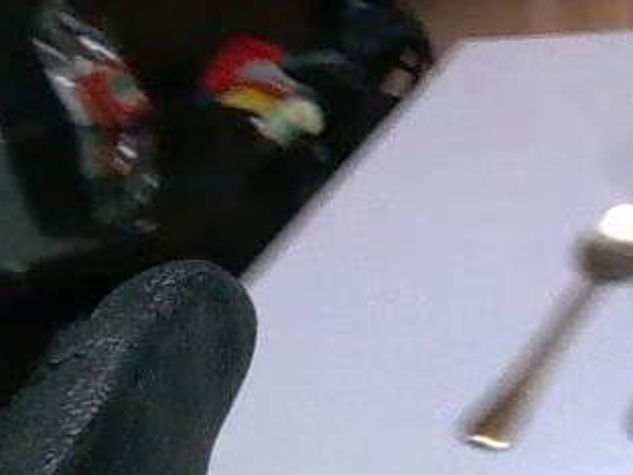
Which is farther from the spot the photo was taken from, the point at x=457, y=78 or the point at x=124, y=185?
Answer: the point at x=124, y=185
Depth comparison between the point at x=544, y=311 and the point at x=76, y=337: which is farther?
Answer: the point at x=544, y=311
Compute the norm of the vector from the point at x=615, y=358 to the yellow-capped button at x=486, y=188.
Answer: I can't answer that: there isn't a yellow-capped button in the photo.
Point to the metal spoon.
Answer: x=567, y=319
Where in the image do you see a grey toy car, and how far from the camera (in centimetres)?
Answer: The camera can't see the grey toy car from here.
